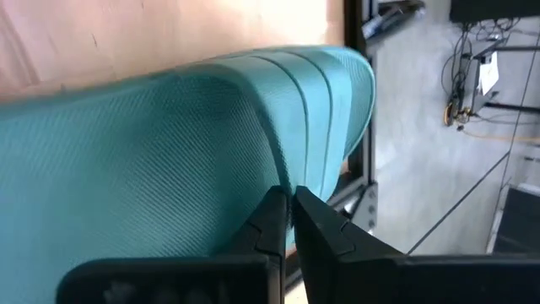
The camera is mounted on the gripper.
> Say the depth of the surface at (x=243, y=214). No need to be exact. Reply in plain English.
The surface at (x=243, y=214) has a depth from the camera of 14 cm.
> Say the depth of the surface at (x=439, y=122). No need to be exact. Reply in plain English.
The surface at (x=439, y=122) has a depth from the camera of 240 cm.
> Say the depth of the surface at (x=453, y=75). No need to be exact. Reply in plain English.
The surface at (x=453, y=75) has a depth from the camera of 234 cm.
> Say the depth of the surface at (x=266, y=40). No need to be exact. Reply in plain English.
The surface at (x=266, y=40) has a depth from the camera of 20 cm.
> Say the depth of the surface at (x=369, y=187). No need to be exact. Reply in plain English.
The surface at (x=369, y=187) has a depth from the camera of 29 cm.
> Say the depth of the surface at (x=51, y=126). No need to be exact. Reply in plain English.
The surface at (x=51, y=126) has a depth from the camera of 11 cm.
